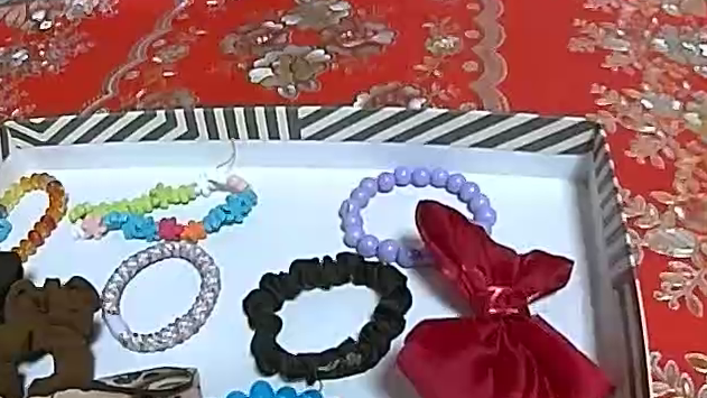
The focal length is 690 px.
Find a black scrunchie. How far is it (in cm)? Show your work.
Location: (310, 274)
Edge pixels: (252, 331), (411, 301)
Apparent size = sqrt((411 - 252)^2 + (331 - 301)^2) = 162 px
True size: about 6.4 cm
Distance = focal length * true size / apparent size = 690 * 6.4 / 162 = 27.3 cm
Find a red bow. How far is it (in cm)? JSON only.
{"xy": [496, 376], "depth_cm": 21.8}
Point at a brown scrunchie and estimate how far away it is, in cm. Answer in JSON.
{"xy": [48, 314], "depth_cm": 27.2}
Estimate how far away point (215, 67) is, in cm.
45.5
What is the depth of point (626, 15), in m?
0.46
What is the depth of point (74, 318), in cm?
26.7
